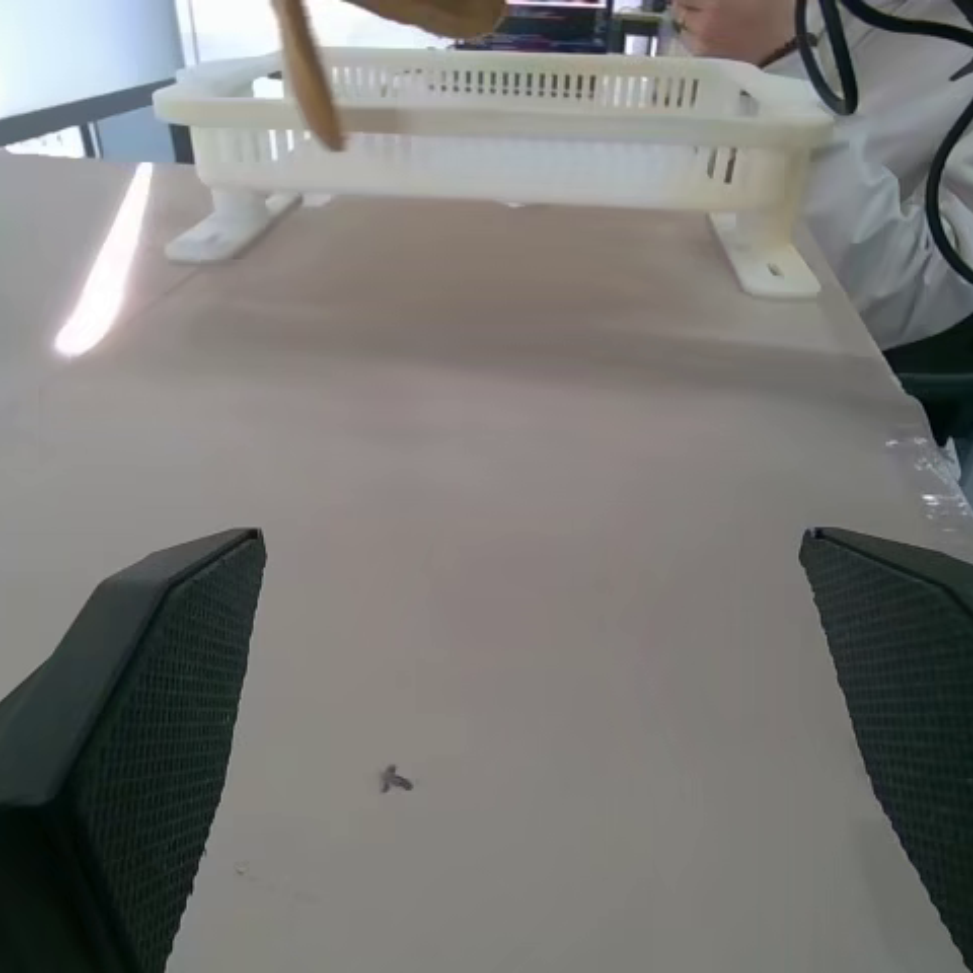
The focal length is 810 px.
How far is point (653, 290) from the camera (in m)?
0.462
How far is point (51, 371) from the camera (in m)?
0.369
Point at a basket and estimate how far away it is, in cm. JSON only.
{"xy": [501, 122], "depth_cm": 38.1}
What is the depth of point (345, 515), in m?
0.274
